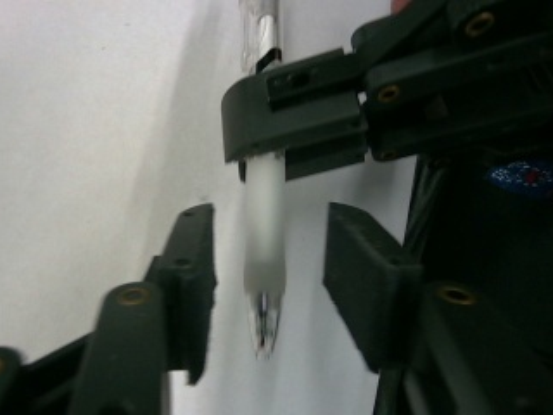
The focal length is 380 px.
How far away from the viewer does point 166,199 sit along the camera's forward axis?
15.6cm

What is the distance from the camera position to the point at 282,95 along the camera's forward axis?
8.7 centimetres

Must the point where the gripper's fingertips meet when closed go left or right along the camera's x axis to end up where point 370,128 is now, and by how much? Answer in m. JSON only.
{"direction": "right", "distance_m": 0.032}

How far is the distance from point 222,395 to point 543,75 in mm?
152

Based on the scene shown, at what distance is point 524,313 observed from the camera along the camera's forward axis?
217 mm

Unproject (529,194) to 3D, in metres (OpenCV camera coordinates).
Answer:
(0.153, -0.008, 0.243)

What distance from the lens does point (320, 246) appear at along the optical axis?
0.554ft

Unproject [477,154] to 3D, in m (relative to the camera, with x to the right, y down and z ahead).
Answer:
(0.066, -0.018, 0.131)

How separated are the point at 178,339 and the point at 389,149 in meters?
0.09

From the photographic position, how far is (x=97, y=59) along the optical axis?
0.16m

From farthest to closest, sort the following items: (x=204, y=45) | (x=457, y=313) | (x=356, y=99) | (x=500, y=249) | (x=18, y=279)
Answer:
(x=500, y=249) → (x=204, y=45) → (x=18, y=279) → (x=356, y=99) → (x=457, y=313)

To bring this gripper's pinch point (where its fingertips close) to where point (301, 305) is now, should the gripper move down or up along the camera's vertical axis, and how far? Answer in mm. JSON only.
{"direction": "down", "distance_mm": 34}

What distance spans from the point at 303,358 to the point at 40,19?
0.609 ft

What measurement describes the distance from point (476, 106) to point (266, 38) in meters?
0.08

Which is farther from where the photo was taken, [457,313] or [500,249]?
[500,249]

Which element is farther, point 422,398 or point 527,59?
point 527,59

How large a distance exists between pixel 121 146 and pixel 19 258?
0.06 metres

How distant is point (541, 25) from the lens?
0.304 feet

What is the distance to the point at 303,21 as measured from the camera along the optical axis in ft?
0.60

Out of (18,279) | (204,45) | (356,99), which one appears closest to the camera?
(356,99)

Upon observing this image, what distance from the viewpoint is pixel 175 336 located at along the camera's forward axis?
7.2 centimetres

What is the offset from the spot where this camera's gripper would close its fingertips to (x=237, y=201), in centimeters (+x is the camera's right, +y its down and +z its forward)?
(-1.6, -1.0, 4.9)

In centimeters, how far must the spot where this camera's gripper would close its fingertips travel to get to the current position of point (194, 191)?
5.8

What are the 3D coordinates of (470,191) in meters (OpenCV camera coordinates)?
(0.128, -0.011, 0.261)

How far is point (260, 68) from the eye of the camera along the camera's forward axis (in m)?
0.15

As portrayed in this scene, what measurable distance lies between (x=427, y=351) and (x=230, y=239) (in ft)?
0.34

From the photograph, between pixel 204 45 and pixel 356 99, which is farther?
pixel 204 45
